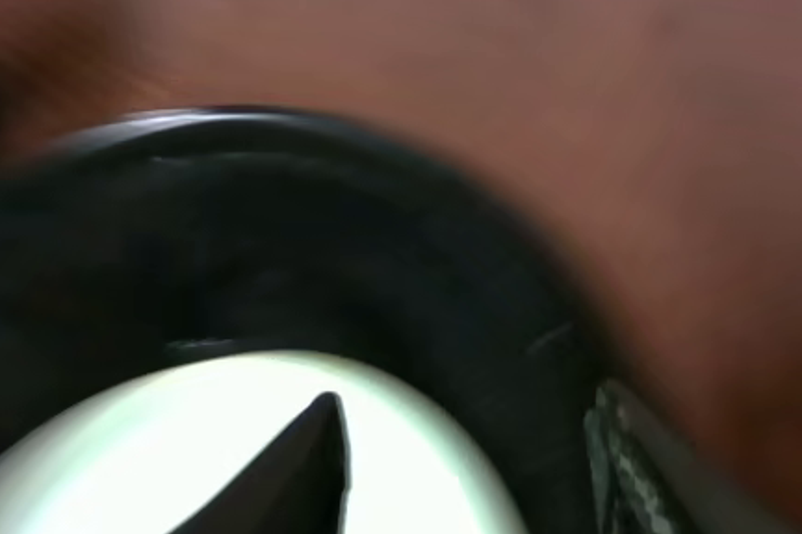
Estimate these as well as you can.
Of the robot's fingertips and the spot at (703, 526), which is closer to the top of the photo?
the robot's fingertips
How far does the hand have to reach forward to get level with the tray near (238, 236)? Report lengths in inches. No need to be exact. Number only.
7
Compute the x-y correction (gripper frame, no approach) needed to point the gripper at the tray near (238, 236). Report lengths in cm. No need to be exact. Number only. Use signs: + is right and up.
[-10, -5]
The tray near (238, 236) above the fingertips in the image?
yes
